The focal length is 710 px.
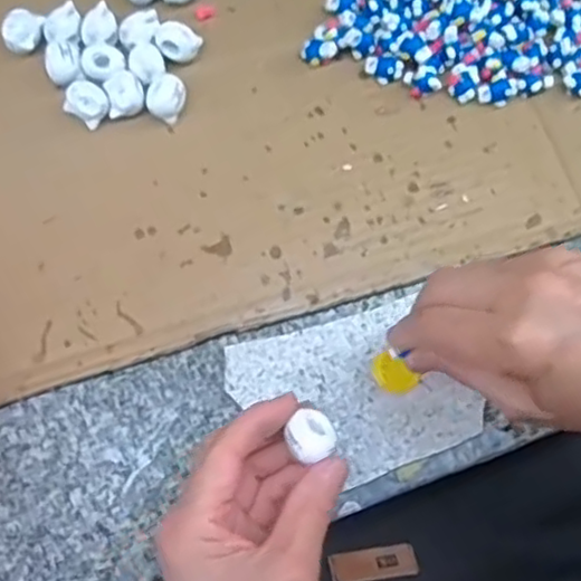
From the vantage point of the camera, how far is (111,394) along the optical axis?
381 mm

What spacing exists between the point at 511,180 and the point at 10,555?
0.353 metres

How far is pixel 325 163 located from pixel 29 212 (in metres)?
0.177

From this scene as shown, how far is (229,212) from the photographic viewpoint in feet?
1.361

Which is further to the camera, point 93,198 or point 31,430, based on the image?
point 93,198

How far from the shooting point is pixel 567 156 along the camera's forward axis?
441mm

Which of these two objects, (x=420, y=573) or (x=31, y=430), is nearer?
(x=31, y=430)

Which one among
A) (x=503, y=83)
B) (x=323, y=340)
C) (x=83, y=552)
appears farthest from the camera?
(x=503, y=83)

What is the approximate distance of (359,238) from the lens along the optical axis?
414 mm

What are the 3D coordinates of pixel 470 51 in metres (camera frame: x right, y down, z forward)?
(0.108, -0.143, 0.444)

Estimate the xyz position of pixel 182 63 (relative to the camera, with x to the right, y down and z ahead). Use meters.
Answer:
(-0.067, -0.139, 0.439)

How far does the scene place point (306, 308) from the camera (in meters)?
0.395

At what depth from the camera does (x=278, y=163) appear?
42.8 centimetres

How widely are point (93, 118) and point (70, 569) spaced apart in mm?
255

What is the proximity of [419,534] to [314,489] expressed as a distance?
8.96 inches

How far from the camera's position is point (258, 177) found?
423mm

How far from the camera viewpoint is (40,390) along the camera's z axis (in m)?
0.372

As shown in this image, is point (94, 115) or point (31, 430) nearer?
point (31, 430)

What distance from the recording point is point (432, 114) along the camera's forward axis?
445mm

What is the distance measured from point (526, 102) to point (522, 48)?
32mm

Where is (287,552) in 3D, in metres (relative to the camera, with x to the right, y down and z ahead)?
(-0.001, 0.107, 0.283)

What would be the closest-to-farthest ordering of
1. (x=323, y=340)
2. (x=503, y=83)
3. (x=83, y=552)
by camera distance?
(x=83, y=552) < (x=323, y=340) < (x=503, y=83)

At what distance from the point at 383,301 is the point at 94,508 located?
7.72 inches
